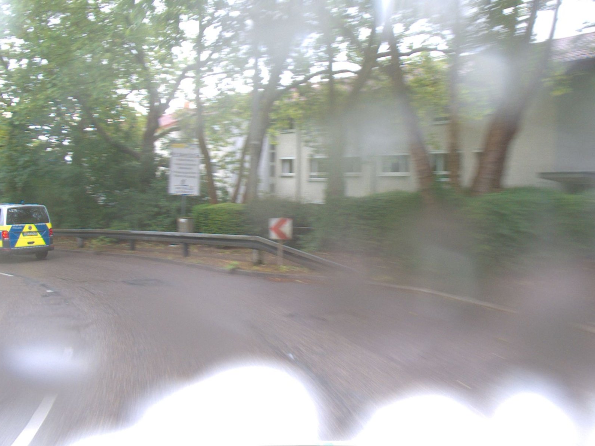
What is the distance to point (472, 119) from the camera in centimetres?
2288

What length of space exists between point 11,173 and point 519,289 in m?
25.4

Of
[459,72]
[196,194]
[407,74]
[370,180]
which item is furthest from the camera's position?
[370,180]

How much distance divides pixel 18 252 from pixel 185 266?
6293 millimetres

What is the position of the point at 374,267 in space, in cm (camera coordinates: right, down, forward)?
(186, 101, 1441)

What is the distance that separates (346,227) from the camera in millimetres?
17416

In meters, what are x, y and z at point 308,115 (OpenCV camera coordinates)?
(0.56, -5.10, 29.79)

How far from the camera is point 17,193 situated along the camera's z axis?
3009cm

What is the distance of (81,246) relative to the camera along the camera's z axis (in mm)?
24889

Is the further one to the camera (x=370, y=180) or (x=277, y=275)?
(x=370, y=180)

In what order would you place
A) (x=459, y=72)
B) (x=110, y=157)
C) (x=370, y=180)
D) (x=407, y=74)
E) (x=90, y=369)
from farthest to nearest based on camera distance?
(x=370, y=180)
(x=110, y=157)
(x=407, y=74)
(x=459, y=72)
(x=90, y=369)

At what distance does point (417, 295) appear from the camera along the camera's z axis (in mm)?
10808

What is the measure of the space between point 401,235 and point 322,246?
3258mm

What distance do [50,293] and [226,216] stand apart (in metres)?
8.65

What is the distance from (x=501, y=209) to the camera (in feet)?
37.8

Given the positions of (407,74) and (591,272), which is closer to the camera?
(591,272)

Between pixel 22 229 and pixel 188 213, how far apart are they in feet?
21.2

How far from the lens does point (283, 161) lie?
3878 cm

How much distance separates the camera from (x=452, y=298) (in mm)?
10257

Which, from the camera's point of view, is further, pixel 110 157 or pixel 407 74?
pixel 110 157

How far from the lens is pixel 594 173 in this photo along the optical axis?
71.2 feet

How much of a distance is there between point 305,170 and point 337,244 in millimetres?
19380

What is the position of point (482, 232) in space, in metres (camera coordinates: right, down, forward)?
(3.60, 0.17, 11.62)
